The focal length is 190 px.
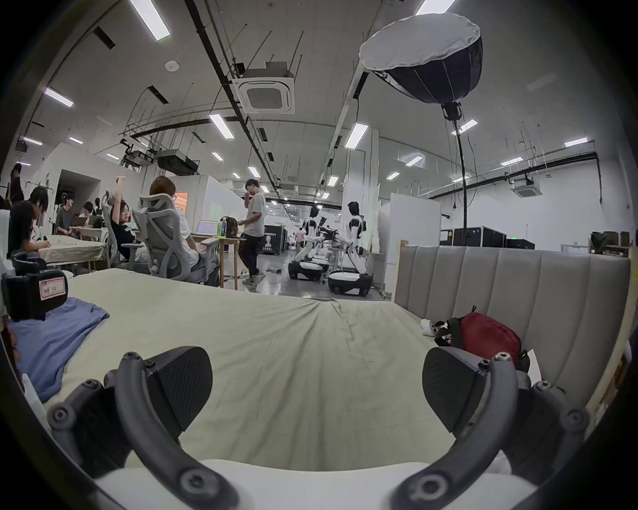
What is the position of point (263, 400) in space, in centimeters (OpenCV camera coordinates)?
(-10.5, 27.5, 28.1)

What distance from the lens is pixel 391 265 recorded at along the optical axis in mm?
3060

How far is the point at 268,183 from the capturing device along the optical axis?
26.429 ft

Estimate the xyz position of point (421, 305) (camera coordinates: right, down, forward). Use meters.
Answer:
(0.487, 0.239, 0.801)

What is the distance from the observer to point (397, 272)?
106.9 centimetres

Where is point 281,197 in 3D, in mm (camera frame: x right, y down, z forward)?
(-1667, -2573, 8007)

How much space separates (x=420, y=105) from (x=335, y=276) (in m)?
5.273

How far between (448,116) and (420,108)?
4.564 metres

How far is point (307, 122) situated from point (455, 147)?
5.492m

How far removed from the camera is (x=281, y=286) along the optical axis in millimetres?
3255

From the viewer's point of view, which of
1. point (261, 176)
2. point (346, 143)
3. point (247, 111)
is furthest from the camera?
point (261, 176)

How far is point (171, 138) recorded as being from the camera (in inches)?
192.69

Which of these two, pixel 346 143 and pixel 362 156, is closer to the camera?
pixel 346 143

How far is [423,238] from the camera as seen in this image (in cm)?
298.1

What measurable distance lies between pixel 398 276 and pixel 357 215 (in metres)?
2.185

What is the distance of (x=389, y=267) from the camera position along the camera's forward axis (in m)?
3.064

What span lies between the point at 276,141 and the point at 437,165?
6603 millimetres

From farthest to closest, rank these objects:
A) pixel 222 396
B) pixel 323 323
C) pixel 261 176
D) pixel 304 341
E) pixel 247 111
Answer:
pixel 261 176 → pixel 247 111 → pixel 323 323 → pixel 304 341 → pixel 222 396

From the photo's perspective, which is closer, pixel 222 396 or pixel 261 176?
pixel 222 396

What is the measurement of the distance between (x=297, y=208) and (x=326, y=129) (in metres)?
3.416

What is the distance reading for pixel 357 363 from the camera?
44.8 centimetres

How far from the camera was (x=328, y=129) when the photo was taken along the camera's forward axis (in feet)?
18.520

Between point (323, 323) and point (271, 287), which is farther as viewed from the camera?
point (271, 287)
